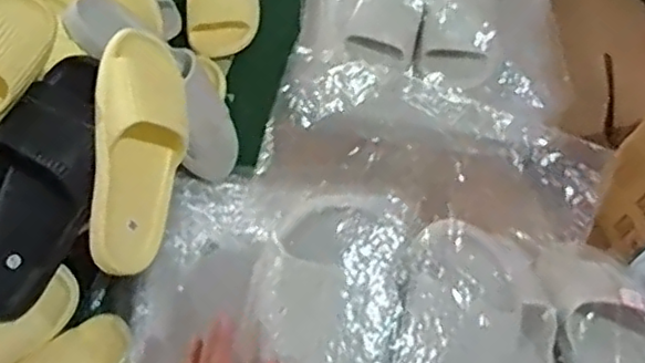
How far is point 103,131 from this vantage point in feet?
2.157

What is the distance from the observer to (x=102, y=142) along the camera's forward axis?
65.7 centimetres

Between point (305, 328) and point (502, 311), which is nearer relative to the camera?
point (305, 328)

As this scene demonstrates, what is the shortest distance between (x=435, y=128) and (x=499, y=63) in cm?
12.6

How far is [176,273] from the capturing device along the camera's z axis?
759mm

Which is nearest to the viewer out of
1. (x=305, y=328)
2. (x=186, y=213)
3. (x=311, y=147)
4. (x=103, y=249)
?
(x=305, y=328)

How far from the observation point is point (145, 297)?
73.6 centimetres

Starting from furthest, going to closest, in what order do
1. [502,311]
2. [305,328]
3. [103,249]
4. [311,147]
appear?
[311,147]
[103,249]
[502,311]
[305,328]

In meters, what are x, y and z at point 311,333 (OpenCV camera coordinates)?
(-0.010, 0.114, 0.532)

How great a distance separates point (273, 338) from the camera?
0.538 metres

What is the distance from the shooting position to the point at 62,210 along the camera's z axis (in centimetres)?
67.2

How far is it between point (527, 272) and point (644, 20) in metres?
0.477

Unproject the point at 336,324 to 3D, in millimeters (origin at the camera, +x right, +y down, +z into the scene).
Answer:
(9, 107, 531)

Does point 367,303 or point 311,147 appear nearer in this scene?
point 367,303

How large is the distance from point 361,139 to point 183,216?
0.809 feet

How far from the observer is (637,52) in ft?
3.489

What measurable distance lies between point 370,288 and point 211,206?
0.308 metres

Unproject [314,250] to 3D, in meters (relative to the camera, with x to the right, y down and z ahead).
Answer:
(-0.008, 0.054, 0.553)

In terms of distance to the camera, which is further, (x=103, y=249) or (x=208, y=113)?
(x=208, y=113)

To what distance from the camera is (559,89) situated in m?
0.918

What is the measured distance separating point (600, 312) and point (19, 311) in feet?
1.861

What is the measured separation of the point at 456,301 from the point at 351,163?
34.3 cm

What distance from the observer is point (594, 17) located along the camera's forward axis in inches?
42.74
